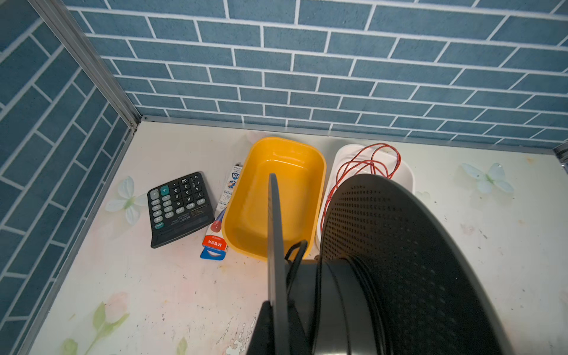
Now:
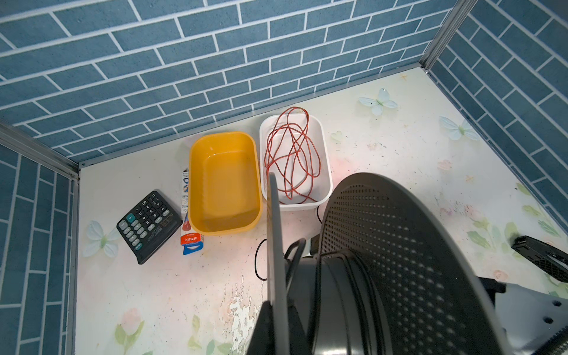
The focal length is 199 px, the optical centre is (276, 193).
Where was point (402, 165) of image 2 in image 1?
[505, 273]
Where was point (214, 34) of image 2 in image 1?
[330, 31]
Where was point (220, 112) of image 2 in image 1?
[295, 119]
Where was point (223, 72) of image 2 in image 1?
[319, 77]
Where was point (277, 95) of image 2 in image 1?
[363, 123]
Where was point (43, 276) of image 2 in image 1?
[60, 211]
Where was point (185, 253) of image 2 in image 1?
[202, 256]
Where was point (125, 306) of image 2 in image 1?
[119, 286]
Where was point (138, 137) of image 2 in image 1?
[205, 113]
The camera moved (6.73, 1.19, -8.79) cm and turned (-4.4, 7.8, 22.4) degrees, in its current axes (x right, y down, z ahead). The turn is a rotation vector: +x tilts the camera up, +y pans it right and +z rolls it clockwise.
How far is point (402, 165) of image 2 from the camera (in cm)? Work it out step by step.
In image 1: (505, 273)
Lens distortion: small, but non-square pixels can throw off triangulation
Estimated depth ≈ 54.4 cm
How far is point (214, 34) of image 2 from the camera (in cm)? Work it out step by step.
In image 1: (330, 31)
Lens distortion: small, but non-square pixels can throw off triangulation
Estimated depth ≈ 43.2 cm
